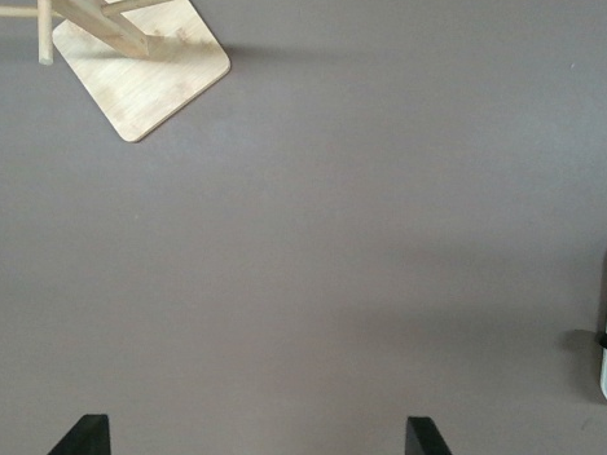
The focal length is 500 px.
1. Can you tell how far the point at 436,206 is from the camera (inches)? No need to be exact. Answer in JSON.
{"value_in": 24}
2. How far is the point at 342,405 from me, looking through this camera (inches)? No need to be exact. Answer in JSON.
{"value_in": 25}
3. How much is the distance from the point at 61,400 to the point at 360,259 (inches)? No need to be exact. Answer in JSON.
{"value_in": 17}
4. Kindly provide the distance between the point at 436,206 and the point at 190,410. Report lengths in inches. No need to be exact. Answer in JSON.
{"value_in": 16}
